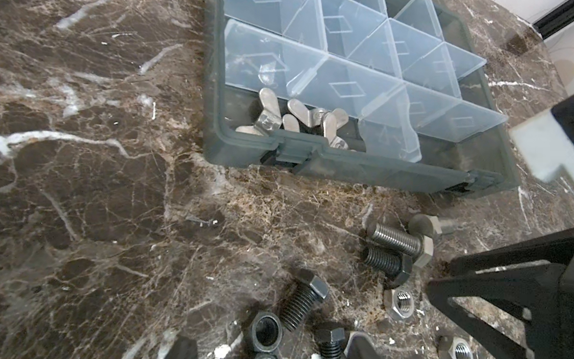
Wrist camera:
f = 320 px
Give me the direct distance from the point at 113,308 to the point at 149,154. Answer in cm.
8.5 centimeters
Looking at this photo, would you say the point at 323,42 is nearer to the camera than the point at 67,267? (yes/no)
no
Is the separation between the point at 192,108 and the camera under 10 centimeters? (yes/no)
no
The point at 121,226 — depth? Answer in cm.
17.7 centimeters
